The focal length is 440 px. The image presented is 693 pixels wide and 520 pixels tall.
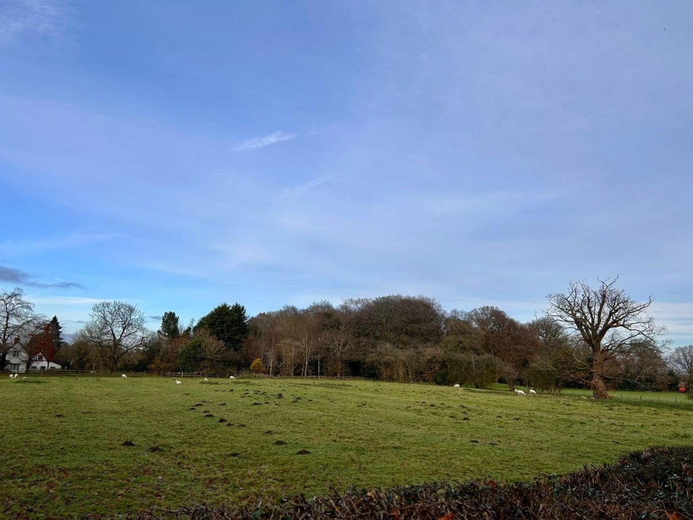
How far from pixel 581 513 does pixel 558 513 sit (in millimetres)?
228

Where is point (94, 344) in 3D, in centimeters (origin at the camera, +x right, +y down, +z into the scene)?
(-3501, 1167, 6044)

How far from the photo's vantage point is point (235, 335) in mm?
67000

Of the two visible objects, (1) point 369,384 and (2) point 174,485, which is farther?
(1) point 369,384

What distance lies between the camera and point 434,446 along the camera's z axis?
11.3 metres

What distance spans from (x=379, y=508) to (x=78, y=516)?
5.16m

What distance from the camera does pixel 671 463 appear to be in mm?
5355

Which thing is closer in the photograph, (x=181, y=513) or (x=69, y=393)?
(x=181, y=513)

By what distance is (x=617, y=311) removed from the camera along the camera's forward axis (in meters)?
31.4

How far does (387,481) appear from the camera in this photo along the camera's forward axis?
7840mm

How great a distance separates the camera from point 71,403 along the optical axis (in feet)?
59.8

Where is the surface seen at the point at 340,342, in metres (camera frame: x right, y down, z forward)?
(-0.88, 11.93, 63.06)

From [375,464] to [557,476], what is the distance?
4.84 m

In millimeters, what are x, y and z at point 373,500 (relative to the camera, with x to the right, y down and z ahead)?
(183, 1637, 2969)

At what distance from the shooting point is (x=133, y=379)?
41.1 meters

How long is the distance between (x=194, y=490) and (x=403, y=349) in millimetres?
53232

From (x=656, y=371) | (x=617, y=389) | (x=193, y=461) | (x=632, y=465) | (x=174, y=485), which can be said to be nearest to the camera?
(x=632, y=465)

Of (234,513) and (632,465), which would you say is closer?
(234,513)

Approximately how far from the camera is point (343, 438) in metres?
12.0

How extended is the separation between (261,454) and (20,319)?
56.5m

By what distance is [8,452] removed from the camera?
9125 mm

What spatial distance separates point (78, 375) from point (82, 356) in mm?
21071

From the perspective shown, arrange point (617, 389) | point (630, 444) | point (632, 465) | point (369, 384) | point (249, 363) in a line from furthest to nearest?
point (249, 363)
point (617, 389)
point (369, 384)
point (630, 444)
point (632, 465)
